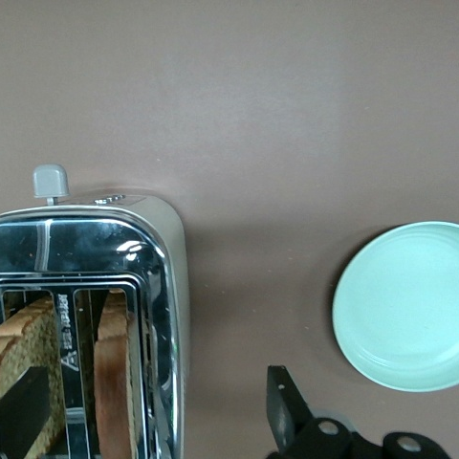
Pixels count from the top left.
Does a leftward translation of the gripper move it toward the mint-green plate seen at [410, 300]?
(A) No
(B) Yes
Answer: (A) No
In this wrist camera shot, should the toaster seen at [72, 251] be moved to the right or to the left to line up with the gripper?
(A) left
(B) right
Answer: (B) right
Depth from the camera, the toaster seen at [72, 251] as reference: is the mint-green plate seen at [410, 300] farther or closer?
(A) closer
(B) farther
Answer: (B) farther
